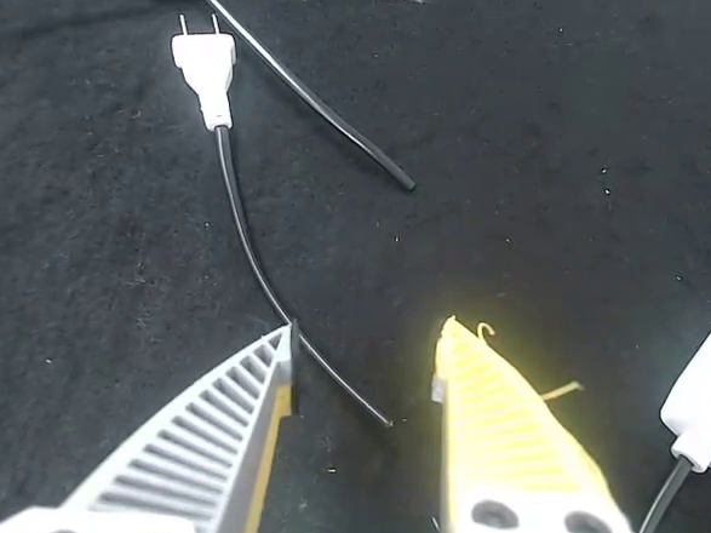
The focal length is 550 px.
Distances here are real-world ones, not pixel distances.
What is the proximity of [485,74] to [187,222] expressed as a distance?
0.472 feet

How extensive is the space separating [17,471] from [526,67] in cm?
24.5

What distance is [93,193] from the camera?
19.1 centimetres

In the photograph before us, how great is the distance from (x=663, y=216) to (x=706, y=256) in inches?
0.90

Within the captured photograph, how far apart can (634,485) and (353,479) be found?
0.095 m

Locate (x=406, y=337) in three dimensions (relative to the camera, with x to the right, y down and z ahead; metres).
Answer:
(0.018, 0.025, 0.191)

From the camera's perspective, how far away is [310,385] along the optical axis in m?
0.180

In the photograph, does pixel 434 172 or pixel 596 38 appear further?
pixel 596 38

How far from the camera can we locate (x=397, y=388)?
184 mm

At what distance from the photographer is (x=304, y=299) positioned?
0.190m

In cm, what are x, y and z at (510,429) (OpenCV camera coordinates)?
(2.6, 2.8, 9.4)

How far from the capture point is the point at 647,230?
22.4 centimetres

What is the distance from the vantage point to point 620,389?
0.645 feet

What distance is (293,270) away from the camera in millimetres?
193

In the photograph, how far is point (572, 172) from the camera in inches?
9.02

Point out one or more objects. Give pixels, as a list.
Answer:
- black cable (344, 387)

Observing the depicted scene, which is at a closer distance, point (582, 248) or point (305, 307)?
point (305, 307)

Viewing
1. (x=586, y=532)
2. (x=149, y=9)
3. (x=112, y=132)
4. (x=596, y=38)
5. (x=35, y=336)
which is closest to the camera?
(x=586, y=532)
